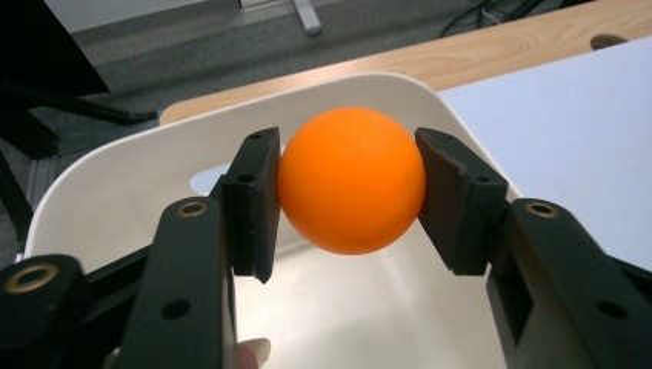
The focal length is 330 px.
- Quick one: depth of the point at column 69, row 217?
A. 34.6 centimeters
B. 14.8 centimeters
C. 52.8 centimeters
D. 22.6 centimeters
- B
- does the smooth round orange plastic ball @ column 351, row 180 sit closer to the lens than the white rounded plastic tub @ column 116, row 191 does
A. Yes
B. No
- A
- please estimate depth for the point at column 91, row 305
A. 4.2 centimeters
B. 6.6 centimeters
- B
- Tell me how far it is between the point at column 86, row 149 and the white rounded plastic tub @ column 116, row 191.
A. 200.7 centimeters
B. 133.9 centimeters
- B
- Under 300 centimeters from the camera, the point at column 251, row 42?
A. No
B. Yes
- B
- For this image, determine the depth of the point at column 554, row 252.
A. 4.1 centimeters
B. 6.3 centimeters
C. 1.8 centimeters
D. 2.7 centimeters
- B
